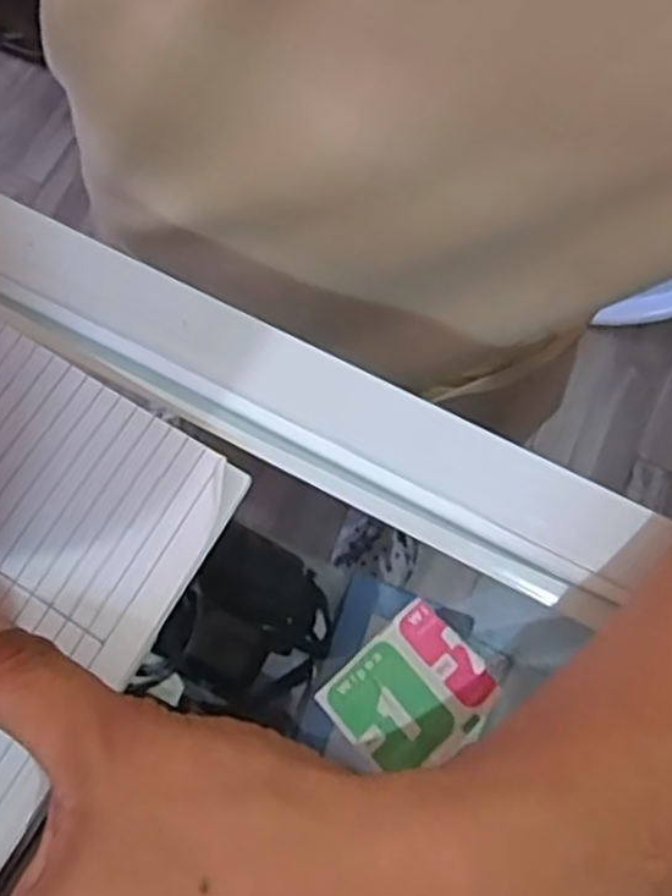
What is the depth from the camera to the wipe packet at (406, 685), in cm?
24.3
